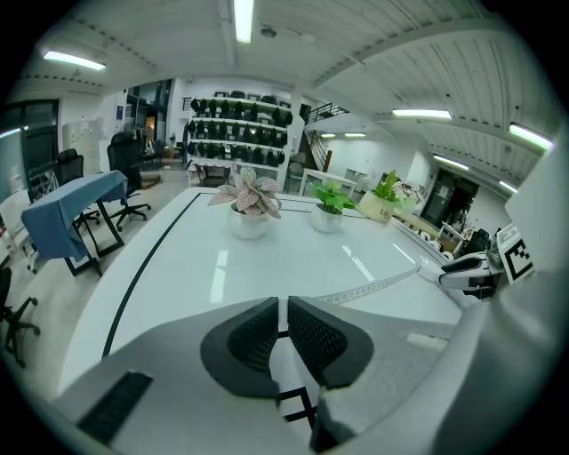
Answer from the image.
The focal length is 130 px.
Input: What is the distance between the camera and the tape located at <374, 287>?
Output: ~155 millimeters
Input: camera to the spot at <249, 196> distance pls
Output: ~150 millimeters
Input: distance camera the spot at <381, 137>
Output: ~3502 millimeters
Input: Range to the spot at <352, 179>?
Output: ~4714 millimeters
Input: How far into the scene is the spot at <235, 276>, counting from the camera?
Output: ~136 millimeters
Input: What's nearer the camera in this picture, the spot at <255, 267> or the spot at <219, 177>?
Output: The spot at <255, 267>
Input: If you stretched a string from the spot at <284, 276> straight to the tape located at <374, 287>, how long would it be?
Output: ~128 millimeters
